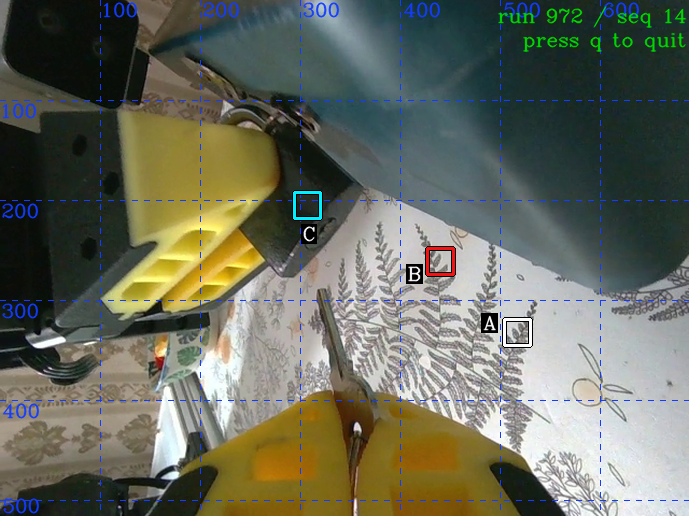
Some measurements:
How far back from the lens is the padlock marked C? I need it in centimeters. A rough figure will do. Approx. 10 centimeters
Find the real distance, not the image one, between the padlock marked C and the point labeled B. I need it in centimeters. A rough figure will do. Approx. 9 centimeters
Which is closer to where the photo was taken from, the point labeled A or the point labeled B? The point labeled A
